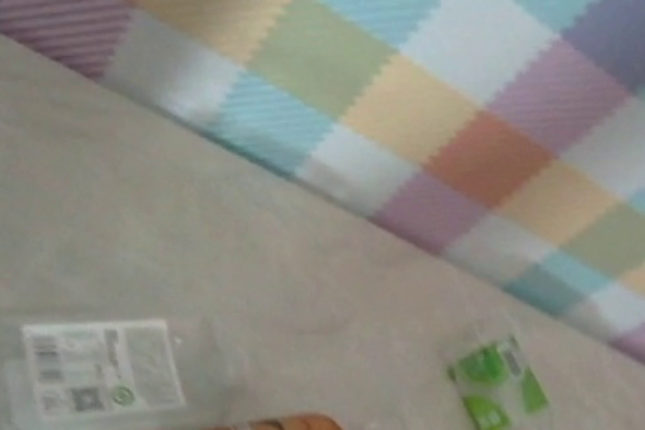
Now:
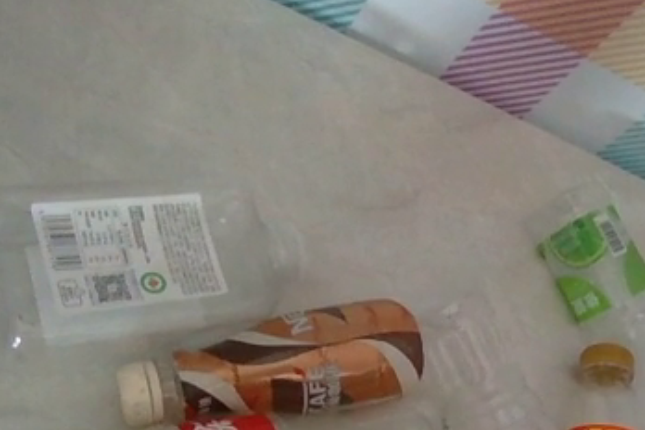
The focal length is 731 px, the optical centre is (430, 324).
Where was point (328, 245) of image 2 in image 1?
[268, 364]
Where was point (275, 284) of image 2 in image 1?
[225, 399]
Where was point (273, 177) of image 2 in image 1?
[223, 303]
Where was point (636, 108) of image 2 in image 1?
[534, 253]
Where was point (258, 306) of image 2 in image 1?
[208, 417]
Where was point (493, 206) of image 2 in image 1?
[411, 333]
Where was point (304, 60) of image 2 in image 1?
[254, 202]
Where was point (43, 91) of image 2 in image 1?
[28, 224]
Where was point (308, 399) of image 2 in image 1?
out of view
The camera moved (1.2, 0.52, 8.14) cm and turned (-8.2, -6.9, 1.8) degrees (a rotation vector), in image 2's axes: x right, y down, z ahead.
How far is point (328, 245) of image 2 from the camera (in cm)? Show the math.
Same point in image 1: (268, 364)
Lens distortion: small
With the camera's turn undone = (268, 364) rotated by (8.2, 6.9, -1.8) degrees = (358, 263)
Shift in x = 358 - 328 = 30 px
Pixels from centre = 358 - 430 = -72 px
Depth = (focal length · move right - pixels from centre · move ahead) / shift = (731 · 1.2 - (-72) · 8.14) / 30 = (877.2 - (-586.08)) / 30 = 1463.28 / 30 = 48.8 cm
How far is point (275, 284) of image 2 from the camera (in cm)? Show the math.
Same point in image 1: (225, 399)
Lens distortion: small
With the camera's turn undone = (225, 399) rotated by (8.2, 6.9, -1.8) degrees = (319, 298)
Shift in x = 319 - 275 = 44 px
Pixels from centre = 319 - 430 = -111 px
Depth = (focal length · move right - pixels from centre · move ahead) / shift = (731 · 1.2 - (-111) · 8.14) / 44 = (877.2 - (-903.54)) / 44 = 1780.74 / 44 = 40.5 cm
